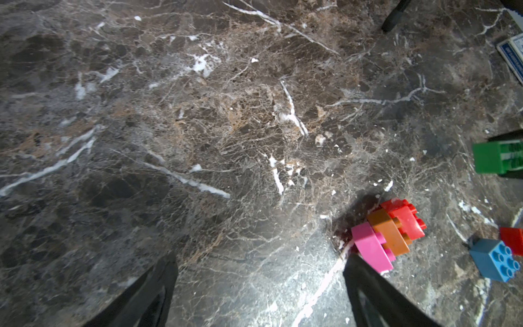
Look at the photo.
**Relative to the gripper, how far over to the left or right is the lego located at column 369, row 240? Reply in plain English.**
10.6 centimetres right, more or less.

**Looking down the gripper's axis, how far ahead of the tips is the lego located at column 369, row 240? Reply in plain English.**
Roughly 5.9 centimetres ahead of the tips.

